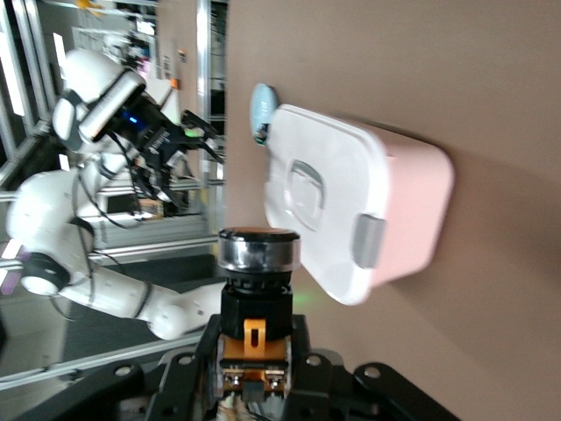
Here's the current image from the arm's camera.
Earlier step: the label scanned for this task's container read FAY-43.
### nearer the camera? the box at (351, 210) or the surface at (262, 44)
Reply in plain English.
Of the box at (351, 210) and the surface at (262, 44), the shallower in depth is the box at (351, 210).

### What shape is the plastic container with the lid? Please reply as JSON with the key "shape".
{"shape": "rectangular box with rounded corners"}

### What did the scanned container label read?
FAY-43

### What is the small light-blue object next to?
It is next to the lidded plastic box.

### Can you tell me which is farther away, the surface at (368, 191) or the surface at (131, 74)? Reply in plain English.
Of the surface at (368, 191) and the surface at (131, 74), the more distant from the viewpoint is the surface at (131, 74).

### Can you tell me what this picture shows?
A gripper's camera looks over a tan surface holding a lidded plastic box and a small light-blue object, with a white robot arm and metal framing off to the side.

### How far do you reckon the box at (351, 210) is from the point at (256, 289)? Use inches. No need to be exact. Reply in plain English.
The distance of the box at (351, 210) from the point at (256, 289) is about 11 in.

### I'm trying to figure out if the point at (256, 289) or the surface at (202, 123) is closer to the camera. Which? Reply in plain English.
For the point at (256, 289) versus the surface at (202, 123), closer to the camera is the point at (256, 289).

